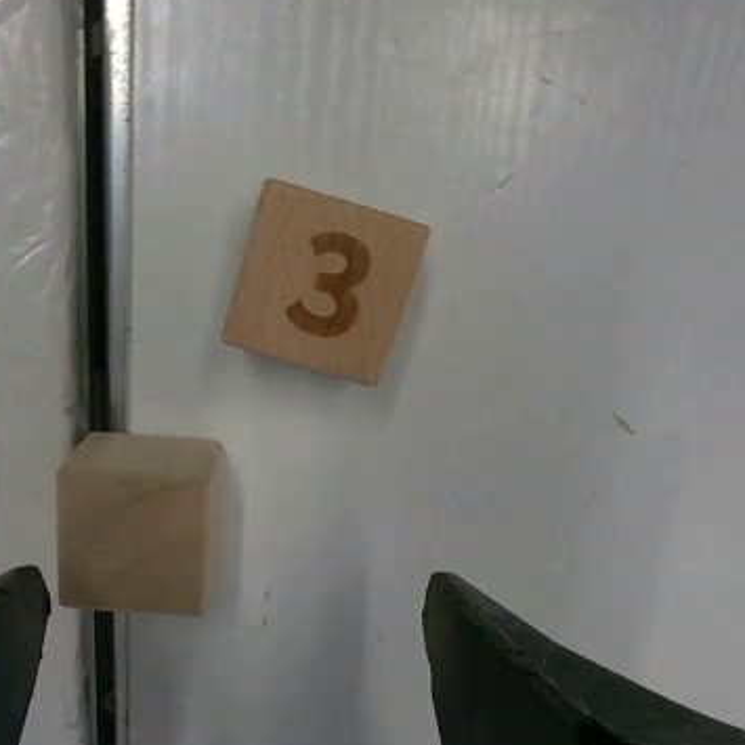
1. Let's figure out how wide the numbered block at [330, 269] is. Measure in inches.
About 1.1 inches across.
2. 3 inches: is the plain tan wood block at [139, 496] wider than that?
No.
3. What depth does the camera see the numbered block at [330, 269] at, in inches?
Its depth is about 5.7 inches.
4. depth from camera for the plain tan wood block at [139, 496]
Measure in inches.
Around 6.2 inches.
